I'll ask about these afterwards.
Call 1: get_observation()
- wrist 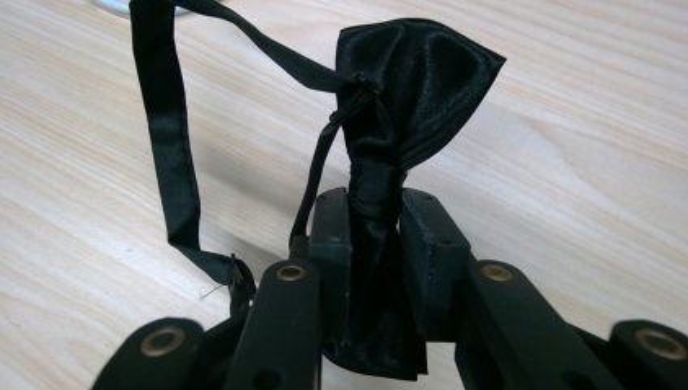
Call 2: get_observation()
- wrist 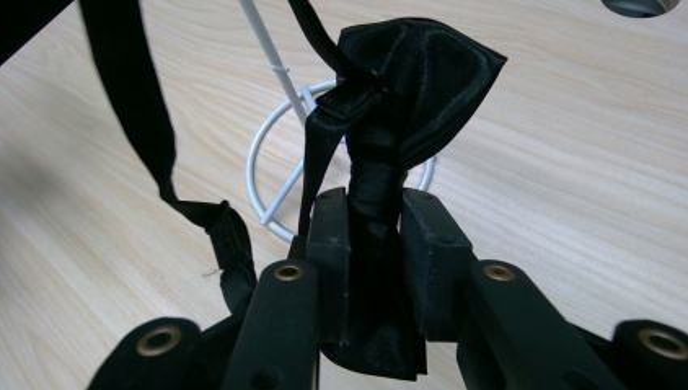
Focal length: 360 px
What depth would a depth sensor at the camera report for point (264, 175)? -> 10 in
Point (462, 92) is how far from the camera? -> 4 in
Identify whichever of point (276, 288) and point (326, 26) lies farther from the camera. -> point (326, 26)
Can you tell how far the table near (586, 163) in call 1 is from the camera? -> 7 in
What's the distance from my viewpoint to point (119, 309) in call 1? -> 7 in
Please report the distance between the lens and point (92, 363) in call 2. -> 9 in
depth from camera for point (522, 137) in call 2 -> 9 in
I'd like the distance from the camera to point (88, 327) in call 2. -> 10 in
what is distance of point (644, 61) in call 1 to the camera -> 7 in
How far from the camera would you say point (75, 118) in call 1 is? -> 8 in
